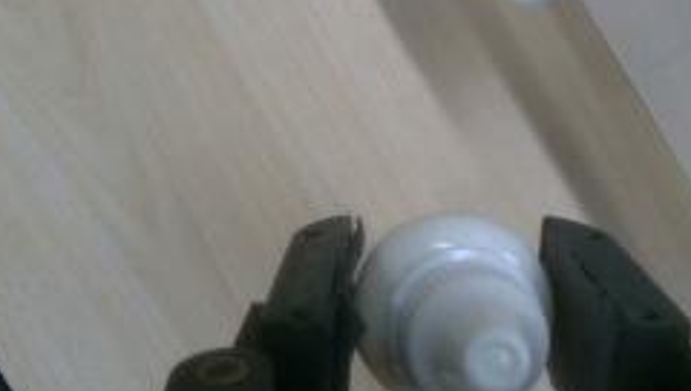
- The small white bottle seen at x=453, y=311 is how far from the camera? Measure in cm. Number only.
= 7.5
- Report the depth value at point x=194, y=64. Measure in cm. Number only.
= 19.9
- Depth reading at point x=369, y=214? Measure in cm. Number only.
= 19.6
- Give me the range from the camera to point x=56, y=76. Measure in cm. Number only.
= 20.0
- Say the depth of point x=629, y=222. Measure in cm. Number only.
= 19.4
- From this vantage point, how far off is point x=335, y=84? Measure in cm. Number only.
= 19.8
